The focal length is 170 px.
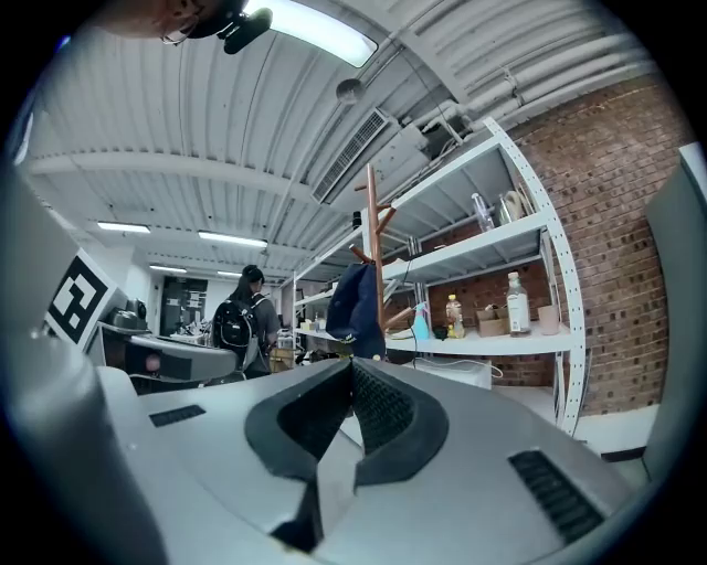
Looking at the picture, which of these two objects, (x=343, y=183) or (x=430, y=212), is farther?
(x=343, y=183)

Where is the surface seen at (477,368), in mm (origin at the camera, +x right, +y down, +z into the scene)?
(601, 428, 644)

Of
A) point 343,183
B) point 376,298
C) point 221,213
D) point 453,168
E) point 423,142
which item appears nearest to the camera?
point 376,298

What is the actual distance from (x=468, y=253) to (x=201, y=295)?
6089mm

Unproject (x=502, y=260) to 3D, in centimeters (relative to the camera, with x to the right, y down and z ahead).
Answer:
(94.1, -12.0, 85.2)

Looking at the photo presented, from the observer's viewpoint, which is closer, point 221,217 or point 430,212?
point 430,212

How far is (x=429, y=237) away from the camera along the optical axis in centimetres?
143.1

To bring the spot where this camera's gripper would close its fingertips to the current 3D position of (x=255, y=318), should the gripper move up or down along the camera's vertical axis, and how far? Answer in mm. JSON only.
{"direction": "down", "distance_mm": 203}

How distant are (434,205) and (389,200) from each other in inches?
35.97

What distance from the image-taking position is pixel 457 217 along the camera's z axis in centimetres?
115.4

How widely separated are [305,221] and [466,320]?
2826mm

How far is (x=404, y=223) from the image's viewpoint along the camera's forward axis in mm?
1240

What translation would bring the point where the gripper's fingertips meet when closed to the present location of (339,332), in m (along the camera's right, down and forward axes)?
(-0.028, 0.080, 0.302)

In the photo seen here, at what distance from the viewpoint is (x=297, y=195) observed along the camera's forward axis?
1955mm

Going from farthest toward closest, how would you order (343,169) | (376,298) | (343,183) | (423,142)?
(343,183)
(343,169)
(423,142)
(376,298)

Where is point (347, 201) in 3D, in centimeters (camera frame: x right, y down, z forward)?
(-7.6, -97.0, 194.7)

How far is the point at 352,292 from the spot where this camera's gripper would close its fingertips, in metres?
0.312

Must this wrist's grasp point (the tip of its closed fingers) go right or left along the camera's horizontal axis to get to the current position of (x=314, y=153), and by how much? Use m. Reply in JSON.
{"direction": "left", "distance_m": 0.426}

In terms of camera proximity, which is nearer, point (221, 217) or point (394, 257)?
point (394, 257)

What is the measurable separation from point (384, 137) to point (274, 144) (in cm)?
113.2

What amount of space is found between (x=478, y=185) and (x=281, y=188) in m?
2.033

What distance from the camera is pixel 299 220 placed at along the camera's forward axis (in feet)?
9.275

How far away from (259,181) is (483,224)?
220.2 centimetres

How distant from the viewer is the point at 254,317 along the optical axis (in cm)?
99.9

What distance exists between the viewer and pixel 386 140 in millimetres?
1231

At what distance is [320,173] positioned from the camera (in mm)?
1877

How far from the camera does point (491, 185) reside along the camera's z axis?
77.0 centimetres
